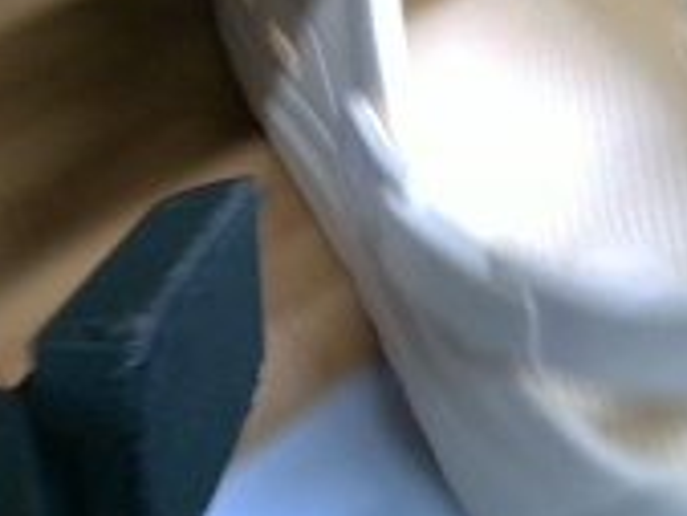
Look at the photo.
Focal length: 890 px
1. What distance separates the spot at pixel (628,103) from the camera?
The spot at pixel (628,103) sits 8.7 inches from the camera.
2. how far away is the spot at pixel (156,67) from the spot at pixel (160,505)
In the real scene, the spot at pixel (160,505) and the spot at pixel (156,67) are separated by 8.6 inches, point to point.
3. Which sits further from the lens, the spot at pixel (563,10) or the spot at pixel (156,67)?
Comparing the spot at pixel (156,67) with the spot at pixel (563,10), the object at greater depth is the spot at pixel (156,67).
4. 4 inches — is the spot at pixel (465,388) closer than that to the camera? (Y/N)
N
5. Depth estimate for the spot at pixel (201,164), please.
The camera sees the spot at pixel (201,164) at a depth of 10.0 inches.
6. Would you say the spot at pixel (160,505) sits under 6 inches away from the camera? (Y/N)
Y
7. is the spot at pixel (644,140) further away than 10 inches from cam
(Y/N)
N
